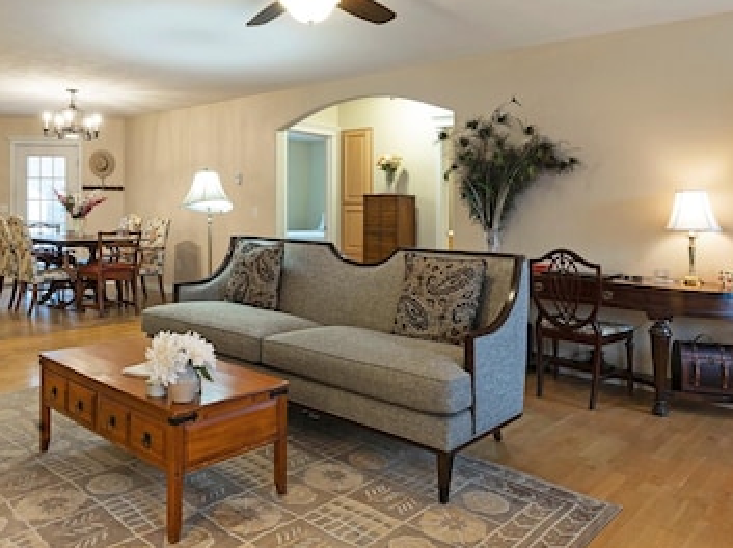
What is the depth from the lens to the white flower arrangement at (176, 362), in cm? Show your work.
Edge pixels: (145, 359), (216, 359)
Actual size across the view ≈ 27.4 cm
Size in the image = 216 - 145 = 71 px
Focal length ≈ 620 px
Distance from the camera = focal length * actual size / size in the image = 620 * 27.4 / 71 = 239.3 cm
